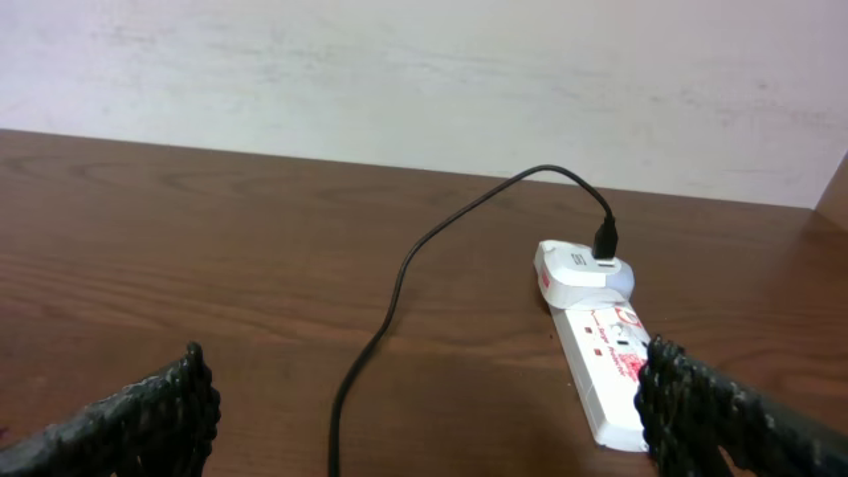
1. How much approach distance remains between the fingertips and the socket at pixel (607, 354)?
roughly 0.170 m
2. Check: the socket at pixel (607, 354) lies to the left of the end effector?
no
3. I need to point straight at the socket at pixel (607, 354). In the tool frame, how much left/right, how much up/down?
right by 0.131 m; down by 0.130 m
